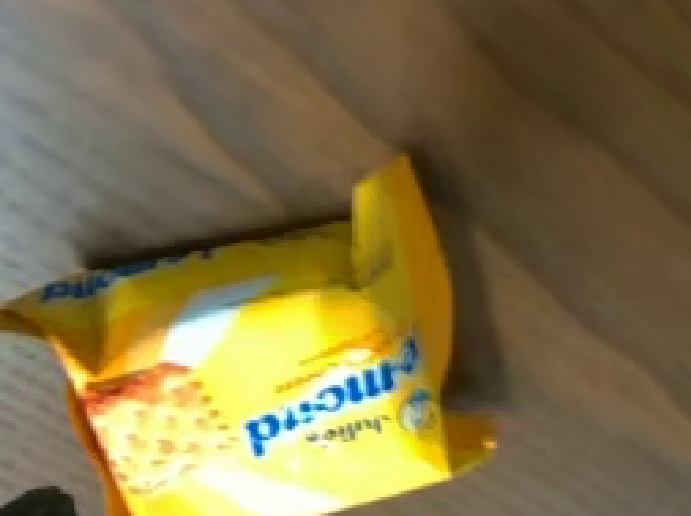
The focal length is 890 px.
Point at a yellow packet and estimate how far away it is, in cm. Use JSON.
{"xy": [255, 353], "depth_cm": 14.3}
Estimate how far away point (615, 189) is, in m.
0.173
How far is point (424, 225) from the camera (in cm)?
15.9
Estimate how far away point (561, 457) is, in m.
0.192
